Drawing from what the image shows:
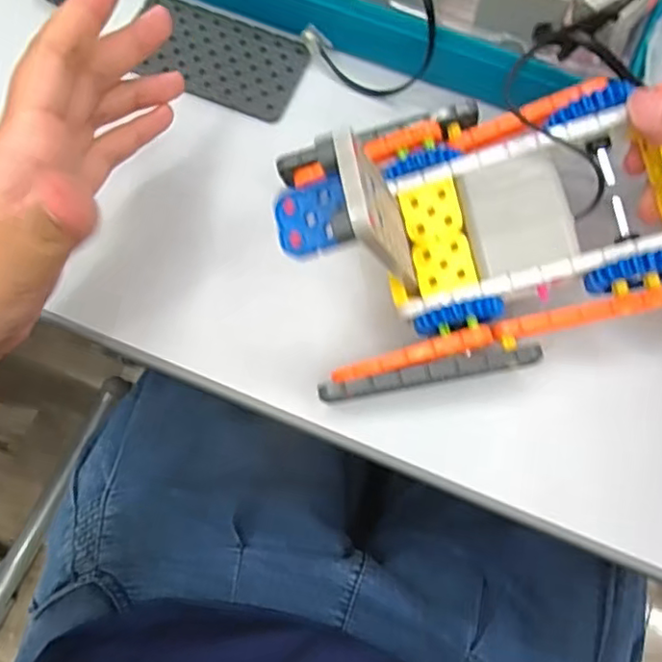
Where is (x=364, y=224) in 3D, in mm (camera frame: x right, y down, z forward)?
(11, -34, 190)

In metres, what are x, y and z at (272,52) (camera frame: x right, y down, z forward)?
(-0.032, -0.152, 0.332)

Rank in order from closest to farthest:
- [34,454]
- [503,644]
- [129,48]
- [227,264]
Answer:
[129,48] < [227,264] < [503,644] < [34,454]

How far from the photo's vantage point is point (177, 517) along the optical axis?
0.423 meters

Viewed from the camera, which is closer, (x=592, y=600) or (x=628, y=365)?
(x=628, y=365)

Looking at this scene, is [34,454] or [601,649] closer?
[601,649]

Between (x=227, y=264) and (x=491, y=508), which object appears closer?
(x=491, y=508)

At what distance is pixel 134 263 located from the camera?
0.318 m

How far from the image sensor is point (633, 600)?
1.437ft

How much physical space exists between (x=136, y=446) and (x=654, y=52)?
424mm

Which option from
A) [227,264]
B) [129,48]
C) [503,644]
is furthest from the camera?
[503,644]

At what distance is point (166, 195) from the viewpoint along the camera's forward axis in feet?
1.063

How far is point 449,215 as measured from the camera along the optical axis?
0.265 meters

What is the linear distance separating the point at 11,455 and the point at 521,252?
898mm

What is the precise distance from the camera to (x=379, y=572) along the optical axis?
0.406 meters

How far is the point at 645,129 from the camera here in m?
0.236

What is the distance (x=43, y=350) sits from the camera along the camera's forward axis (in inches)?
34.89

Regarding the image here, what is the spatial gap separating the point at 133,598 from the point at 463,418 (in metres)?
0.263

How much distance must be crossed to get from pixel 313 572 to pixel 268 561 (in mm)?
32

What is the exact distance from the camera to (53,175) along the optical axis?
0.770 ft

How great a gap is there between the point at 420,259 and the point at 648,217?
0.101 metres

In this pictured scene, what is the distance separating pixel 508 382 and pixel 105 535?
0.314 m

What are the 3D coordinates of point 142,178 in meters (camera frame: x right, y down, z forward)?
(-0.099, -0.081, 0.322)
